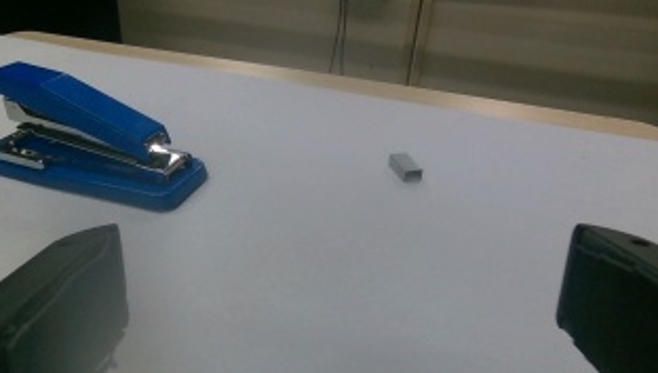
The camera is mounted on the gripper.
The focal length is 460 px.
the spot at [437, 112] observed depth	0.397 m
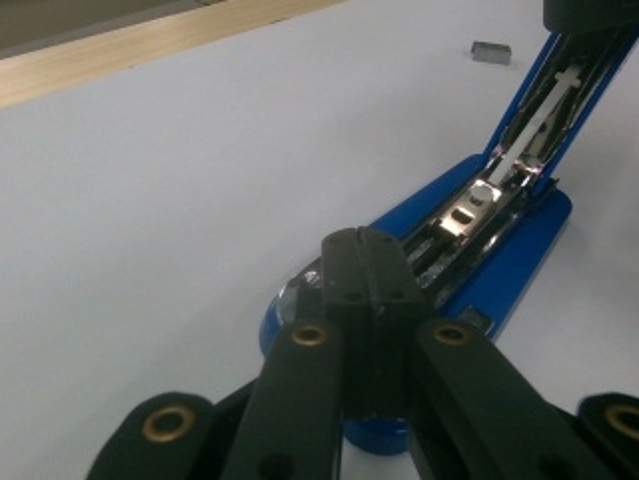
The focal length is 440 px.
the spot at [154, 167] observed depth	0.186 m
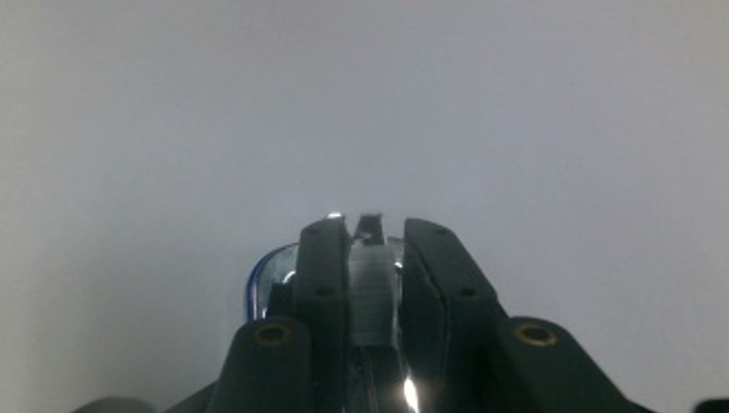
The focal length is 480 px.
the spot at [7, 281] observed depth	0.137 m
